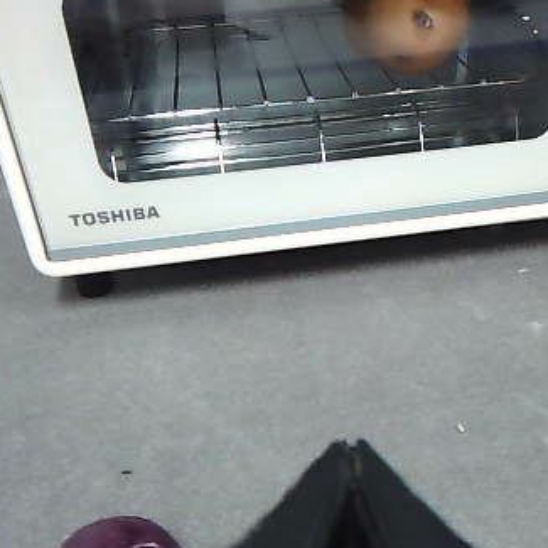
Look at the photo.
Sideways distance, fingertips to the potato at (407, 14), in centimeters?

right: 2.5 cm

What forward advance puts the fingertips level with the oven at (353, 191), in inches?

11.0 in

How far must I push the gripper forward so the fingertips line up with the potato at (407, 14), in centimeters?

26.5 cm

